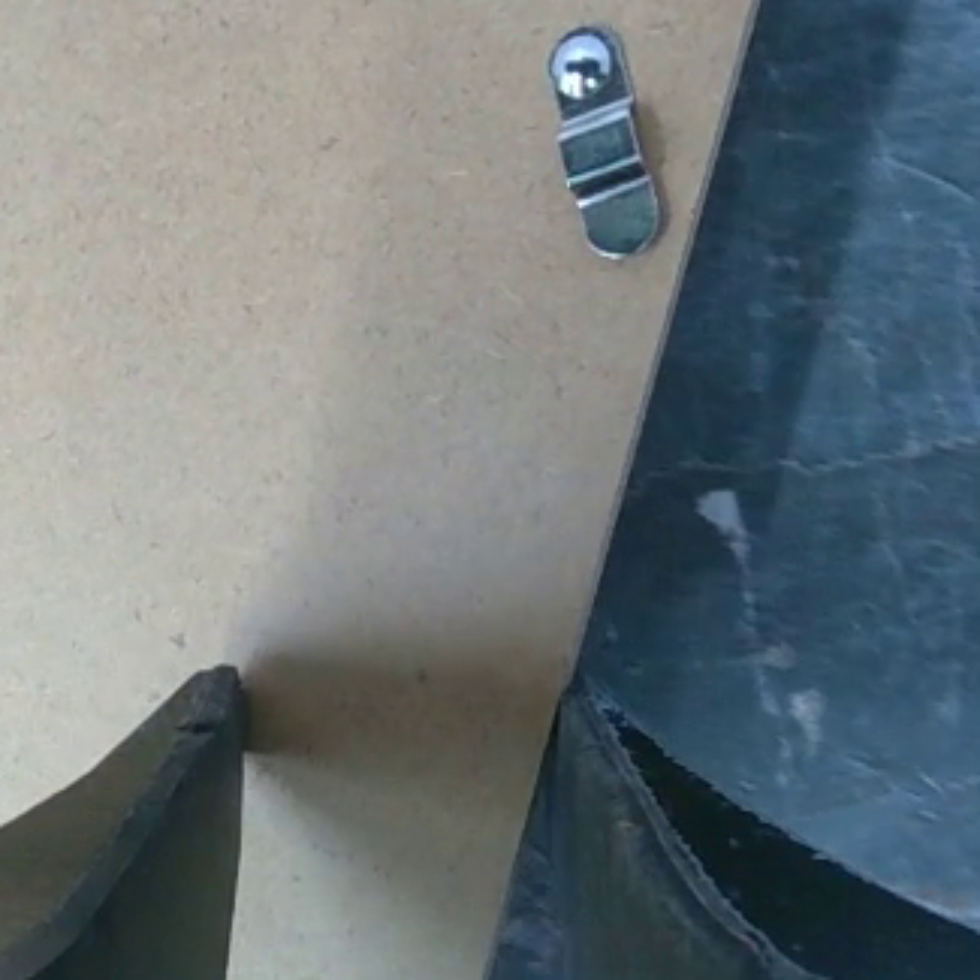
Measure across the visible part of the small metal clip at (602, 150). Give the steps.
Physical span ≈ 2.6 cm
Edges: (576, 28), (625, 255)
Span in the image = √((625 - 576)² + (255 - 28)²) = 232 px
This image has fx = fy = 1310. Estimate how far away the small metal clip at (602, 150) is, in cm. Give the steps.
Distance from the camera = focal length · physical span / span in the image = 1310 · 2.6 / 232 = 14.7 cm
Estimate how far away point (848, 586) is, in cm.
14.7
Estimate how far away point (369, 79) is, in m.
0.153
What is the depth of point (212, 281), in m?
0.162
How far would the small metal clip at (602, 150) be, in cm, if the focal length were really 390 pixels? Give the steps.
Distance from the camera = focal length · physical span / span in the image = 390 · 2.6 / 232 = 4.4 cm
